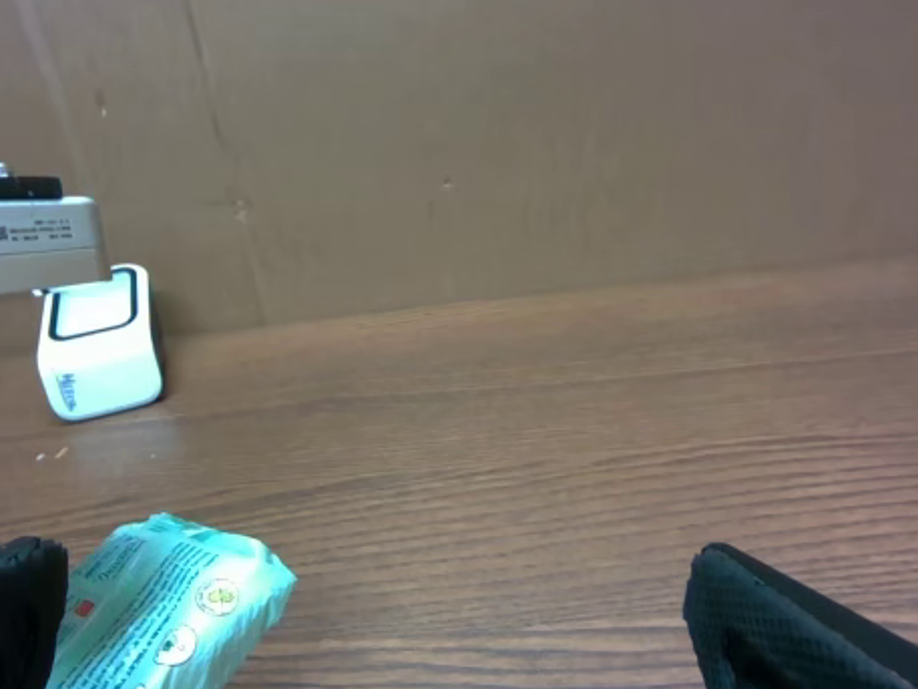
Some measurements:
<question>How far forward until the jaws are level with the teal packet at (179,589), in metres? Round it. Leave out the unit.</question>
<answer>0.08</answer>
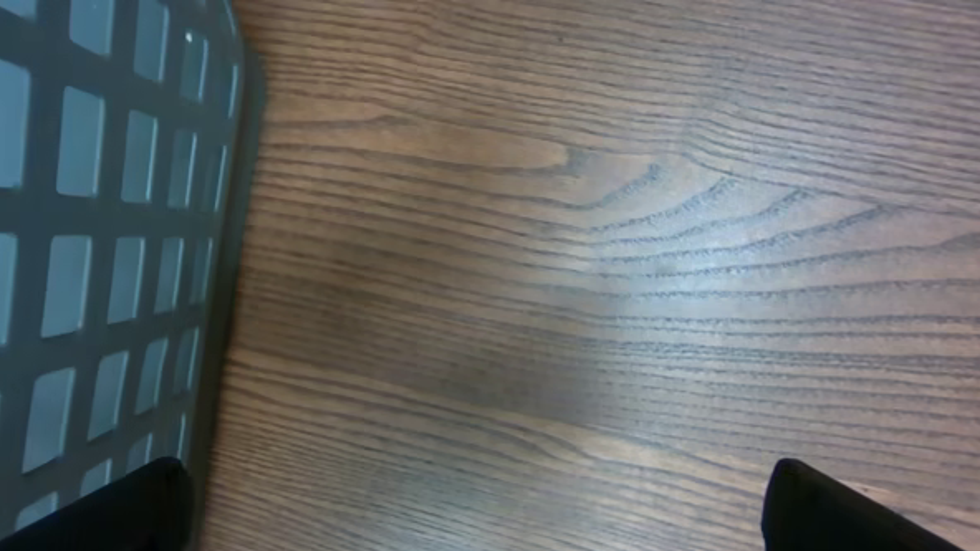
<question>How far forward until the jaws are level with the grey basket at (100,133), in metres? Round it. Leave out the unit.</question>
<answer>0.08</answer>
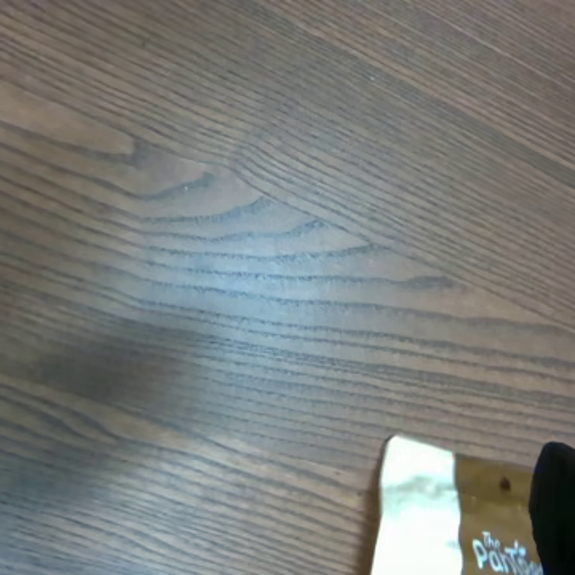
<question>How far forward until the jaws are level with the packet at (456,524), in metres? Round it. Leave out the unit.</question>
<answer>0.12</answer>
